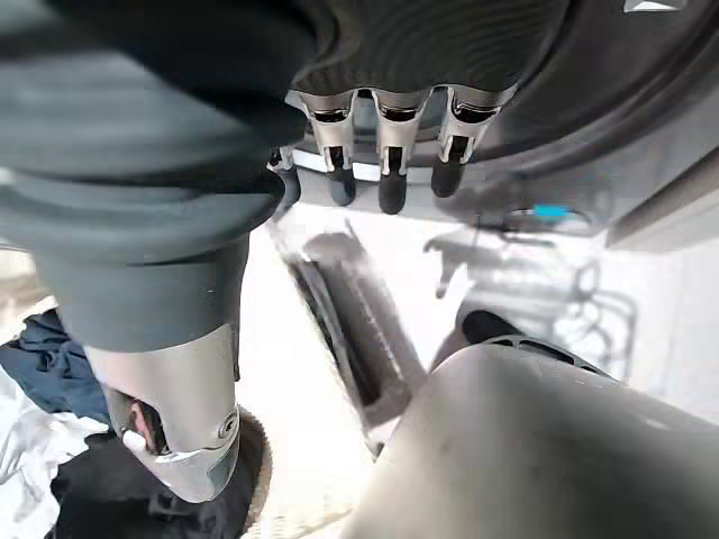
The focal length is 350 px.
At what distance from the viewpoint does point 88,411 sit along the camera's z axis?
333 millimetres

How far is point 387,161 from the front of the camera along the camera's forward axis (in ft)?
0.541

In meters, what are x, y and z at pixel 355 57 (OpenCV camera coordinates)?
(0.003, -0.050, 0.078)

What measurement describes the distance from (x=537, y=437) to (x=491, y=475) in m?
0.020

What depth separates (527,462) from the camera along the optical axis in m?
0.113

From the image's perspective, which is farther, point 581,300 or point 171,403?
point 581,300

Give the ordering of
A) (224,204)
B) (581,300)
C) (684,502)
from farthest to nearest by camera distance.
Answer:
(581,300)
(684,502)
(224,204)

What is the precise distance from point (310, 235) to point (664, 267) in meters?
0.542

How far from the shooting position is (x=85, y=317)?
60 millimetres

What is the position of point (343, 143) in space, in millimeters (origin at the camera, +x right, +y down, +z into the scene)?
(0, -64, 157)

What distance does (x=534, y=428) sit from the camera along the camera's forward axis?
0.119 metres

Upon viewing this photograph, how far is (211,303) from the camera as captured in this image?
66 mm

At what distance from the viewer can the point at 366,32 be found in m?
0.069

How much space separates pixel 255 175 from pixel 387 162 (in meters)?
0.118

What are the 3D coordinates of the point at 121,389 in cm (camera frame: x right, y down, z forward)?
(-4.2, 2.0, 6.8)

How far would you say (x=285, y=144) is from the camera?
0.207 feet

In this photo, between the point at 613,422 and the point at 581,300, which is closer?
the point at 613,422

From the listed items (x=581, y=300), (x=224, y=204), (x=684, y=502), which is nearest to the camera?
(x=224, y=204)

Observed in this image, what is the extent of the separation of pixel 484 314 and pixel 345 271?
0.238 metres

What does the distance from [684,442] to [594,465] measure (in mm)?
36

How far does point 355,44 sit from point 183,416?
8.2cm

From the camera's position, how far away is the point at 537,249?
21.83 inches

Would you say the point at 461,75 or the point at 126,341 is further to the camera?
the point at 461,75
